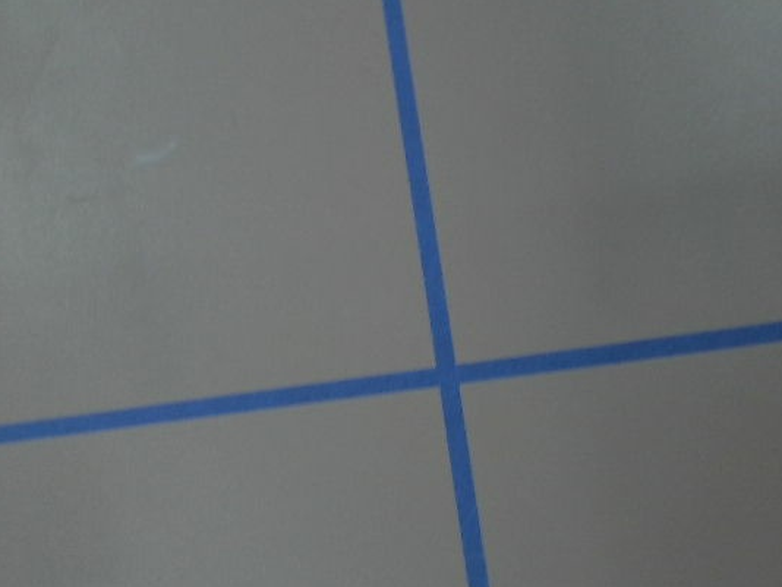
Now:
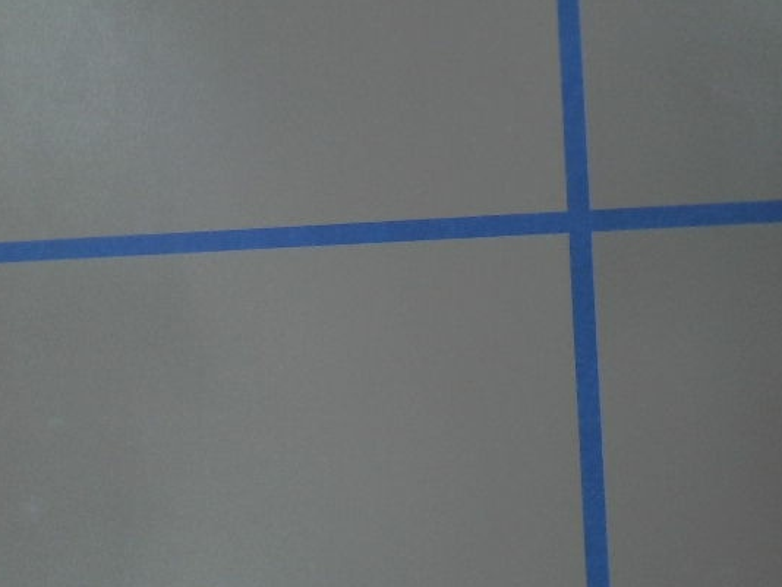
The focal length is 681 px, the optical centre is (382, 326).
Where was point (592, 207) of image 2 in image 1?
[457, 362]
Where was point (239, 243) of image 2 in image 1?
[144, 419]
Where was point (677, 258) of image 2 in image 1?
[538, 402]
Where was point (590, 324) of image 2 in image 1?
[466, 469]
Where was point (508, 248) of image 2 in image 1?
[387, 404]
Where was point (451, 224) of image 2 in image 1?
[334, 387]
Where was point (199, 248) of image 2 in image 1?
[109, 426]
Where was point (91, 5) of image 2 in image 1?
[1, 212]
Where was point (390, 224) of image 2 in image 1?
[279, 391]
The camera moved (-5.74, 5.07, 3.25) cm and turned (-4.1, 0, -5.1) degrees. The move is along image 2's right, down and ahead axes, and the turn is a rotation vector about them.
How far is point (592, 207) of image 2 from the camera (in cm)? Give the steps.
Same point in image 1: (457, 362)
Lens distortion: small
Without the rotation = (457, 362) rotated by (4.1, 0, 5.1) degrees = (456, 320)
Parallax in x = 456 - 592 = -136 px
Pixels from centre = 456 - 382 = 74 px
Depth = (focal length * move right - pixels from centre * move ahead) / parallax = (681 * (-5.74) - 74 * 3.25) / (-136) = (-3908.94 - 240.5) / (-136) = -4149.44 / (-136) = 30.5 cm
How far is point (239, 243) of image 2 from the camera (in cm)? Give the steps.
Same point in image 1: (144, 419)
Lens distortion: small
Without the rotation = (144, 419) rotated by (4.1, 0, 5.1) degrees = (140, 348)
Parallax in y = 348 - 243 = 105 px
Pixels from centre = 348 - 326 = 22 px
Depth = (focal length * move down - pixels from centre * move ahead) / parallax = (681 * 5.07 - 22 * 3.25) / 105 = (3452.67 - 71.5) / 105 = 3381.17 / 105 = 32.2 cm
